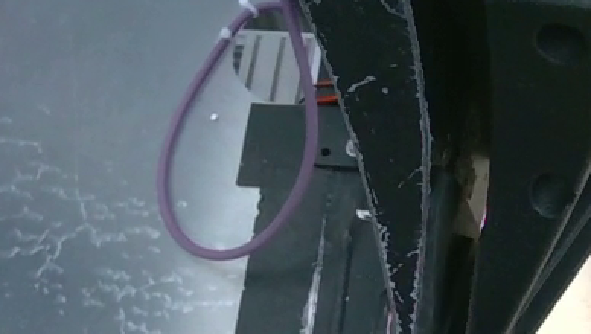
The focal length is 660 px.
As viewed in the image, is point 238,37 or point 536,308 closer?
point 536,308

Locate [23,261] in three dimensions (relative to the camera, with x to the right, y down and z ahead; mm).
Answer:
(-181, 67, 498)

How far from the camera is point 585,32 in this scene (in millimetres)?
87

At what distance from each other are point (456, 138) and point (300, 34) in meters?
0.405

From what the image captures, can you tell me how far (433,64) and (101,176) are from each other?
1.411 feet

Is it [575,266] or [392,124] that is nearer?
[392,124]

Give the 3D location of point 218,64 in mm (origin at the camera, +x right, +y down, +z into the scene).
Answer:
(-54, -76, 535)

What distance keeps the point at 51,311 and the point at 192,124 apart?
16.0cm

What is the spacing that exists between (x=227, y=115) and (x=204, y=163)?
41 millimetres

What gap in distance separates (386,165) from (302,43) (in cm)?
40.4

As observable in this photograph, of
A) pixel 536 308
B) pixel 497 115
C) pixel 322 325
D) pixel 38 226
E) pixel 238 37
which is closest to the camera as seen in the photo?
pixel 497 115

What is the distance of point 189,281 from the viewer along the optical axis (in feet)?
1.525

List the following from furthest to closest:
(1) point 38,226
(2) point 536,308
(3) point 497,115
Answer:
(1) point 38,226
(2) point 536,308
(3) point 497,115

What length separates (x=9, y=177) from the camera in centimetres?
53.1

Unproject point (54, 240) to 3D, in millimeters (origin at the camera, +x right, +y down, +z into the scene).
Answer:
(-162, 52, 501)

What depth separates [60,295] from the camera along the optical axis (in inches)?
18.95

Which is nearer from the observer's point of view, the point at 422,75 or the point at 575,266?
the point at 422,75

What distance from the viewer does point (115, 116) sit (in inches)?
21.06

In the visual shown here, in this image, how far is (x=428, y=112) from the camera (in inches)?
4.71

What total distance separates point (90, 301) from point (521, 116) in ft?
1.373

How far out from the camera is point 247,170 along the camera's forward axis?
491mm

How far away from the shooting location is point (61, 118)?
0.544 m

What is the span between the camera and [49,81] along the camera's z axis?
56.1 cm
